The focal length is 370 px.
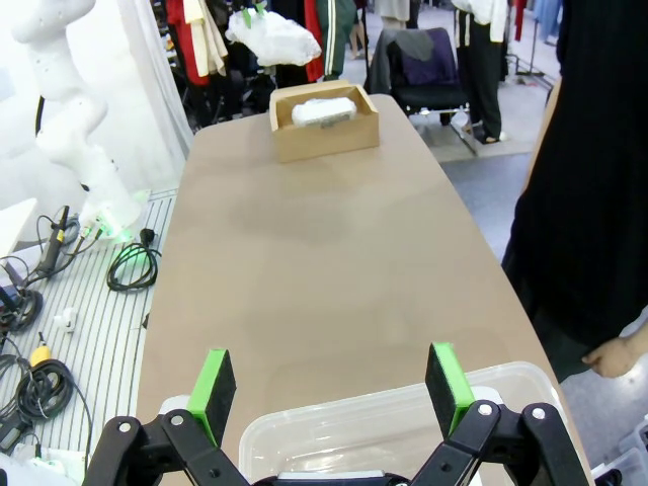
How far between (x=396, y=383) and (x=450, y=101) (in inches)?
88.52

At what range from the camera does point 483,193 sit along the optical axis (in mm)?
2047

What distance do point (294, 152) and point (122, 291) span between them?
1.745ft

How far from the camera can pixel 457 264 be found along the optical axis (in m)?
0.576

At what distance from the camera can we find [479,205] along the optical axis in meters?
1.980

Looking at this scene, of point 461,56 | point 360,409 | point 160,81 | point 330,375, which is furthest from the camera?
point 461,56

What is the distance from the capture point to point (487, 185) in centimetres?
209.8

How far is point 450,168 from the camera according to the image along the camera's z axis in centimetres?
224.5

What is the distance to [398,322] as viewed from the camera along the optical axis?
51.8 centimetres

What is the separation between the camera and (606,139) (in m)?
0.403

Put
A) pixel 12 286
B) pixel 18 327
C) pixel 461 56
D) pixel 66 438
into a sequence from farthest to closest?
pixel 461 56, pixel 12 286, pixel 18 327, pixel 66 438

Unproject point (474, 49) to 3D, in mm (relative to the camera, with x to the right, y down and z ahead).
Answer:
(952, -1275, 1966)

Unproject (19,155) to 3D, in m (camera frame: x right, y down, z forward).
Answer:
(-1.724, -0.538, 1.531)

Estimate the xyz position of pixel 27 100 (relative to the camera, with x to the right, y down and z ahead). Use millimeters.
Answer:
(-1536, -776, 1352)

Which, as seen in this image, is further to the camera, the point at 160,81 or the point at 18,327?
the point at 160,81

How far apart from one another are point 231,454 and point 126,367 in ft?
1.247

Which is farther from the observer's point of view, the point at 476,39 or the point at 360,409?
the point at 476,39

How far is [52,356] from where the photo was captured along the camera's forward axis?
0.685m

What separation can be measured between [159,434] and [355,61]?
158.76 inches

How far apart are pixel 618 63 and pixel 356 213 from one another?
0.523 metres

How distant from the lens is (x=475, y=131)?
2.451 metres

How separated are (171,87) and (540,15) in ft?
9.460

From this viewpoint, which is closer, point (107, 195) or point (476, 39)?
point (107, 195)
